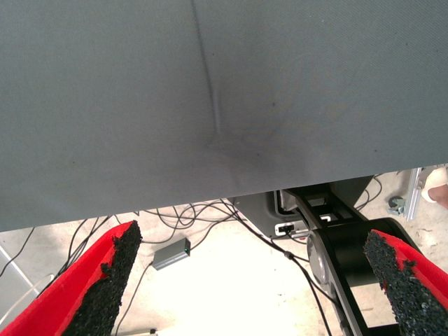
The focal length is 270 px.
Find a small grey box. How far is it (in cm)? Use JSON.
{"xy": [171, 254], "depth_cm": 141.5}
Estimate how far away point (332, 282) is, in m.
0.482
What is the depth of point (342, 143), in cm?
23.8
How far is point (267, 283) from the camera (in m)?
1.703
